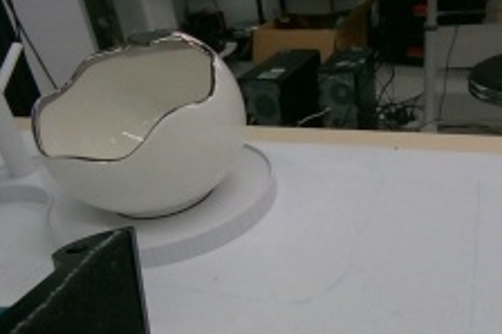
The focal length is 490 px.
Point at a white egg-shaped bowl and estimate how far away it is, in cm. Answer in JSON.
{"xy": [113, 119], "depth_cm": 35.3}
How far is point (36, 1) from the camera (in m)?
1.98
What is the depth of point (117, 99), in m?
0.35
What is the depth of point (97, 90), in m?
0.35
